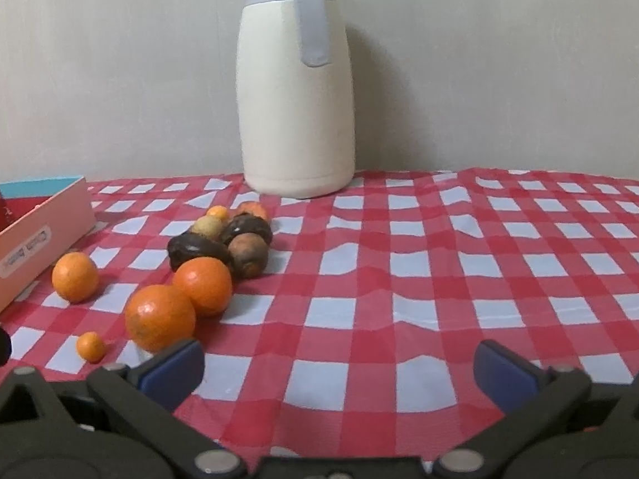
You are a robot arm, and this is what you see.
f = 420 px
Check whether the width of the dark brown fruit at pixel (247, 249) is under 0.05m.
yep

Which is at less depth: the dark brown fruit at pixel (247, 249) or the red checked cloth at pixel (347, 350)?
the red checked cloth

Camera distance of the box at pixel (6, 252)?
0.266m

Calculate the distance from the red checked cloth at pixel (347, 350) to the dark brown fruit at pixel (247, 249).
0.109m

